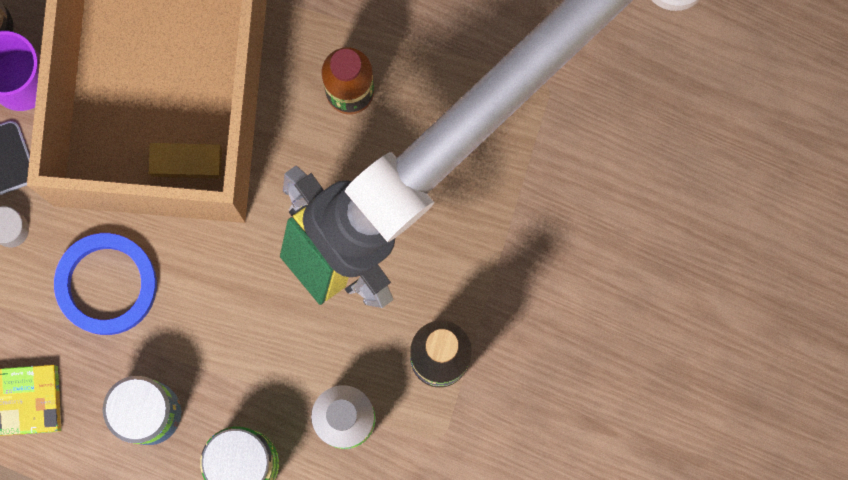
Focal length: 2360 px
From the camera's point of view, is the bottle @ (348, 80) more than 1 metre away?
yes
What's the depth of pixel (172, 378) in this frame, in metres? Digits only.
2.4
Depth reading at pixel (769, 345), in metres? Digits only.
2.4
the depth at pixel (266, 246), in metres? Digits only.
2.4
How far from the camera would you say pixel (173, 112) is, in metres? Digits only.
2.5
